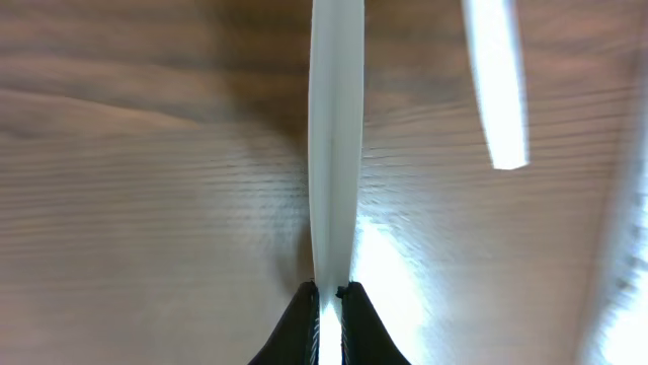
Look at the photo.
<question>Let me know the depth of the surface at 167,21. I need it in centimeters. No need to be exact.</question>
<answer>About 12 cm</answer>
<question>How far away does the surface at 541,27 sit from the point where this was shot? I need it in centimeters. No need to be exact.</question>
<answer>About 12 cm</answer>
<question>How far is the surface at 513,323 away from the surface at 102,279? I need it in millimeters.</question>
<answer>About 210 mm</answer>
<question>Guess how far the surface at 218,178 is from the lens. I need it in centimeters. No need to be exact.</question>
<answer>About 14 cm</answer>
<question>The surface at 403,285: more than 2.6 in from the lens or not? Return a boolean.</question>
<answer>True</answer>
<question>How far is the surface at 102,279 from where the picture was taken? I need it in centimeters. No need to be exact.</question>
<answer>About 16 cm</answer>
